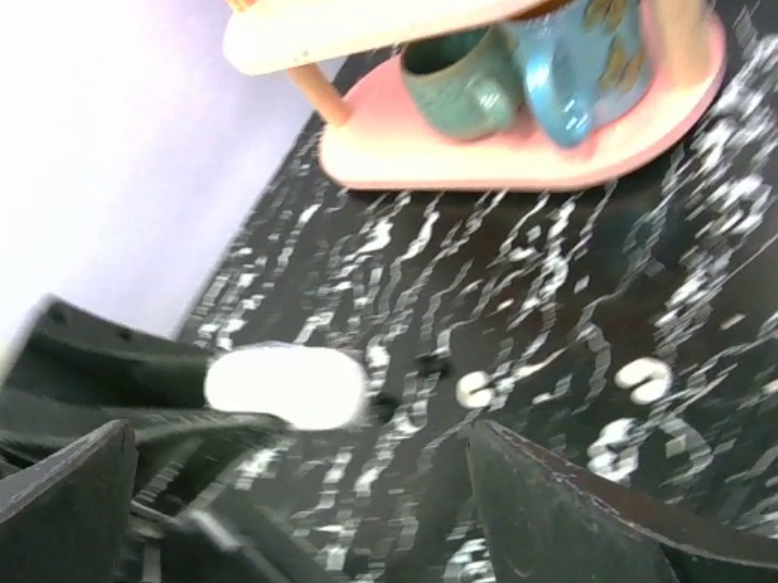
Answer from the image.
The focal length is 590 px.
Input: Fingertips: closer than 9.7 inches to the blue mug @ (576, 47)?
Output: No
